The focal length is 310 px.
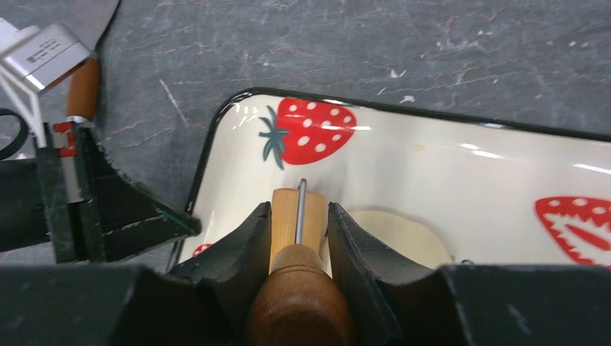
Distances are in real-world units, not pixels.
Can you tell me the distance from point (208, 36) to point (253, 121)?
0.390ft

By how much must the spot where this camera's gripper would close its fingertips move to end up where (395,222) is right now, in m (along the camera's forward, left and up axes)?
(0.082, -0.070, -0.019)

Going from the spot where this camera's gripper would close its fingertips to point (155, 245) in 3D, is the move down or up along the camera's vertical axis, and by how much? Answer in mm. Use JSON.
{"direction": "down", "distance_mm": 39}

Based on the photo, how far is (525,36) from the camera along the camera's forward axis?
0.23 metres

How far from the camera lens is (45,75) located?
17.9cm

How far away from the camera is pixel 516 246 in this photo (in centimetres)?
20.8

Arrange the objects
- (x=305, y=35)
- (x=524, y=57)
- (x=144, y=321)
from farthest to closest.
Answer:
(x=305, y=35), (x=524, y=57), (x=144, y=321)

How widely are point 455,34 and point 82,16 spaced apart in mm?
433

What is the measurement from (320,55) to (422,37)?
8.7 cm

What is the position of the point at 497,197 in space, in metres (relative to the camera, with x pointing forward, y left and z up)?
(0.216, -0.135, -0.016)

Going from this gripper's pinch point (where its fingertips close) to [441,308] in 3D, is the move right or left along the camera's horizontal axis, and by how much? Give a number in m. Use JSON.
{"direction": "right", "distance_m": 0.016}

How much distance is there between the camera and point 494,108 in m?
0.23

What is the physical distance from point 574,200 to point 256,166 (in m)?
0.23

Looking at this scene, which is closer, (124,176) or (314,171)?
(124,176)

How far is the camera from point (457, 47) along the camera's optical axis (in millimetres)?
247

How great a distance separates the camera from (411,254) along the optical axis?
0.22 m

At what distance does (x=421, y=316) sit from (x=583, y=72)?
0.889ft

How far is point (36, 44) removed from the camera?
0.18 meters

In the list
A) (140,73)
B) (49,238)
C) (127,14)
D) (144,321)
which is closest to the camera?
(144,321)

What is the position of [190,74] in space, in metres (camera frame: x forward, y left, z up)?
(0.322, 0.118, 0.104)

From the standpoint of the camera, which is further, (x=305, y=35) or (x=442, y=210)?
(x=305, y=35)

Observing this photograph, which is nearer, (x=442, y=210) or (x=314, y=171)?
(x=442, y=210)

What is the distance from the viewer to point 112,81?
354 mm

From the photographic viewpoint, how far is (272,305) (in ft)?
0.25

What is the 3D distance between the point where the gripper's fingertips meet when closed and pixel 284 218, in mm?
61

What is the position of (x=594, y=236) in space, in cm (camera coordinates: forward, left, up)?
(19.6, -18.5, -3.9)

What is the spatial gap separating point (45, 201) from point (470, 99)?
0.29m
